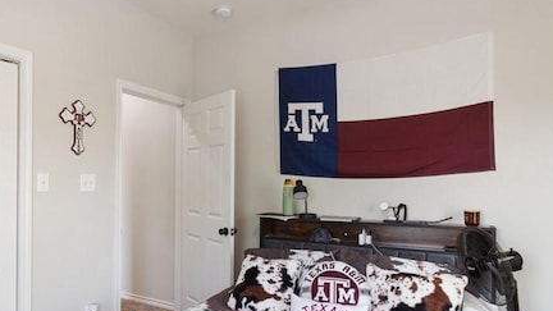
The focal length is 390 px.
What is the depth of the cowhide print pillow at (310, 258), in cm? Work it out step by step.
Edge pixels: (288, 257), (333, 257)
Actual size ≈ 28.4 cm
Size in pixels = 333 - 288 = 45 px
Distance = focal length * actual size / size in pixels = 390 * 28.4 / 45 = 246.1 cm
